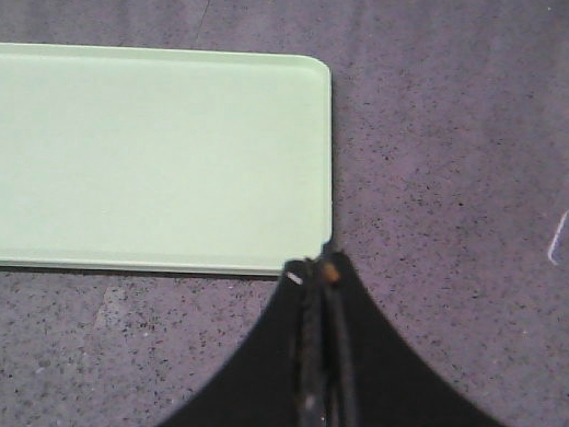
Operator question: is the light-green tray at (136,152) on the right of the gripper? nope
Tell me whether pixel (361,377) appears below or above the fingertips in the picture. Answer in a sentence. Pixel (361,377) appears below the fingertips in the picture.
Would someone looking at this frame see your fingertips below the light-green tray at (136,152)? Yep.
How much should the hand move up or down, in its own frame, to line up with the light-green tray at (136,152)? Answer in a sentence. The TCP, moving up or down in the tool frame to center on the light-green tray at (136,152), needs to go 77 millimetres down.
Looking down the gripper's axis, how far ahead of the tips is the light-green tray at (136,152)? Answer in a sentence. The gripper's remaining advance to be level with the light-green tray at (136,152) is 294 millimetres.
